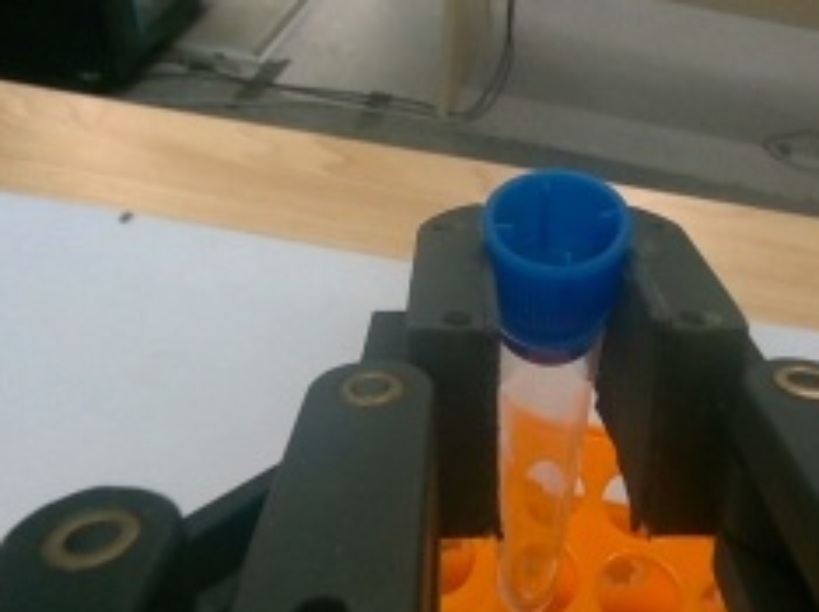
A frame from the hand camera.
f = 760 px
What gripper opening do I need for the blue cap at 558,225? ~1.5 centimetres
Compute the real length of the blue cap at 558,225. ~2.2 centimetres
